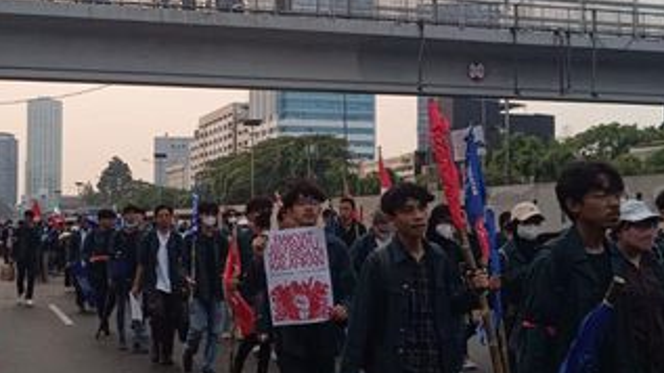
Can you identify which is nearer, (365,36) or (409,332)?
(409,332)

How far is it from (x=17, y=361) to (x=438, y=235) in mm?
6609

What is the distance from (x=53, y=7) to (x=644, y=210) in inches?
776

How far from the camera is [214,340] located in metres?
10.9

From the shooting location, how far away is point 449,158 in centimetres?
716

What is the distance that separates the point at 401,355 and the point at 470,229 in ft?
10.8

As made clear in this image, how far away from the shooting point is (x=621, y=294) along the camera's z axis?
13.5 feet

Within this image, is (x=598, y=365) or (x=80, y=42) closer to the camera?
(x=598, y=365)

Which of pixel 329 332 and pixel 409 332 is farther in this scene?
pixel 329 332

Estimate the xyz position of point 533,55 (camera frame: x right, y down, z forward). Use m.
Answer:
(5.50, -3.61, 28.28)

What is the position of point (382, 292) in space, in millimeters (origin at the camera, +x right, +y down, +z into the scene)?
(250, 535, 5094)

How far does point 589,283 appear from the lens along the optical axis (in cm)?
411

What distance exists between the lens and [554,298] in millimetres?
4098

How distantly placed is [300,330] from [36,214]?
20.0m

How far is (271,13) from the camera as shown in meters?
24.2

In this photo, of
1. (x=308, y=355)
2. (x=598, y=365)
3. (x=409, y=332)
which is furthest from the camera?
(x=308, y=355)

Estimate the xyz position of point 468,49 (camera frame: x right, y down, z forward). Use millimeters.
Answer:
(3620, -3683, 27341)

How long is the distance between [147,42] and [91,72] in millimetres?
1593

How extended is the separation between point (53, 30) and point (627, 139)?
215 feet

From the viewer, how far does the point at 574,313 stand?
4.08m

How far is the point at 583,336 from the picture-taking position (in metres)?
3.84

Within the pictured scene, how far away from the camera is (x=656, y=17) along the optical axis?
2867 cm

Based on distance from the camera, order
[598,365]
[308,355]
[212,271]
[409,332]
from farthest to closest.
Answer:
[212,271] → [308,355] → [409,332] → [598,365]
